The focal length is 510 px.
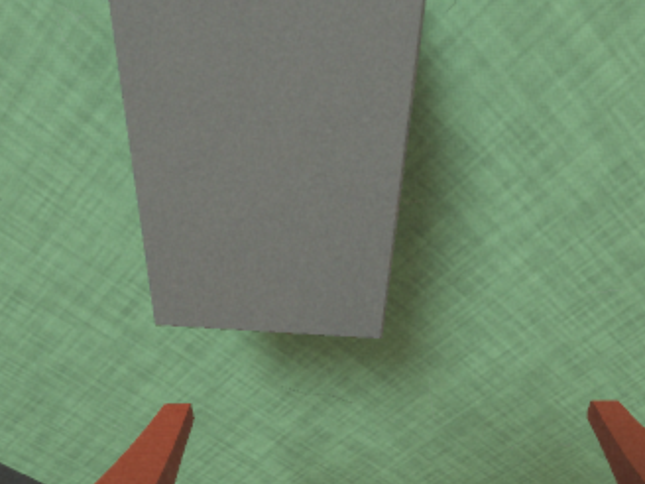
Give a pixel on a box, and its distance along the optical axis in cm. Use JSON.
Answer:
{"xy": [266, 126], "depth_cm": 11.7}

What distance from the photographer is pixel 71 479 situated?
0.267m

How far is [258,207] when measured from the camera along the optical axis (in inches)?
5.00

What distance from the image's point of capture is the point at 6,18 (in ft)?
0.526

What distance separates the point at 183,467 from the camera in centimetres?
25.9

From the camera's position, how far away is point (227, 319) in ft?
0.475

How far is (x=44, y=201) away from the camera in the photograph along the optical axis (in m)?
0.190
